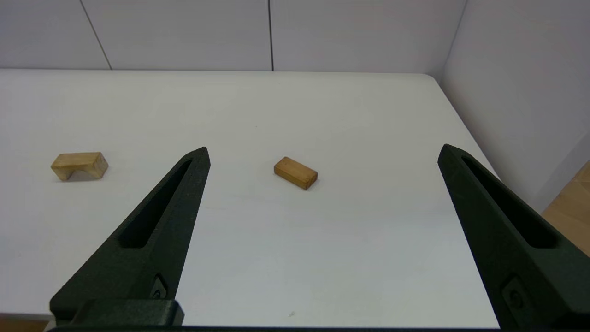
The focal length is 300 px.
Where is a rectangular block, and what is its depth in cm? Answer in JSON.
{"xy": [292, 171], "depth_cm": 40.1}
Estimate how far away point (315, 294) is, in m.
0.29
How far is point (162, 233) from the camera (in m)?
0.08
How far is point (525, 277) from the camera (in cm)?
7.3
